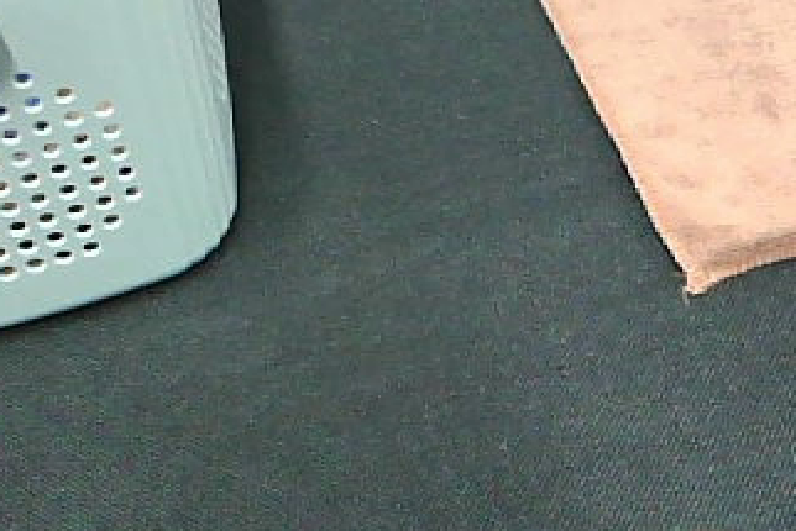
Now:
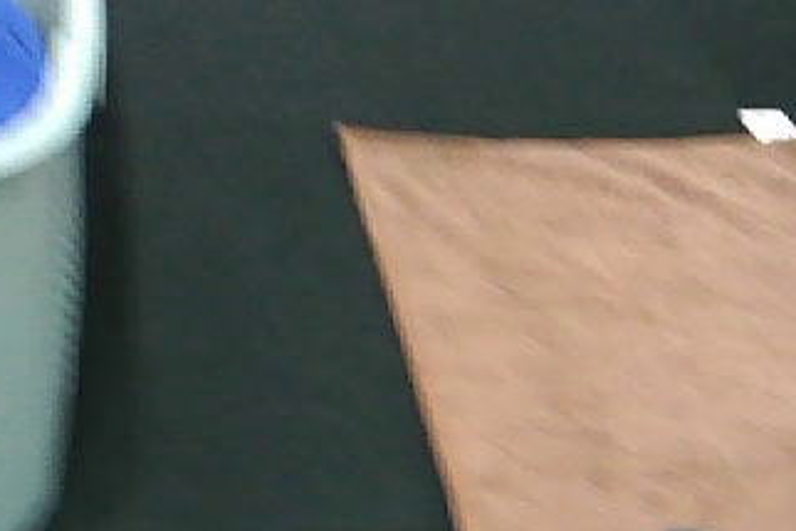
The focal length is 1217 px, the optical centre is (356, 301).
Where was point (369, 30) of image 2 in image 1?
out of view
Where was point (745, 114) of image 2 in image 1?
out of view
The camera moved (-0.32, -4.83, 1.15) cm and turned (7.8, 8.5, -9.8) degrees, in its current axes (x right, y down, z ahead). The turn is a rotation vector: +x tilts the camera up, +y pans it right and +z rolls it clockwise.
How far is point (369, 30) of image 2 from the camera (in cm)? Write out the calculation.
Same point in image 1: out of view, so can't triangulate
Estimated depth ≈ 59.8 cm
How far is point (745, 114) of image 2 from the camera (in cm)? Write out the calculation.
Same point in image 1: out of view, so can't triangulate
Estimated depth ≈ 59.3 cm
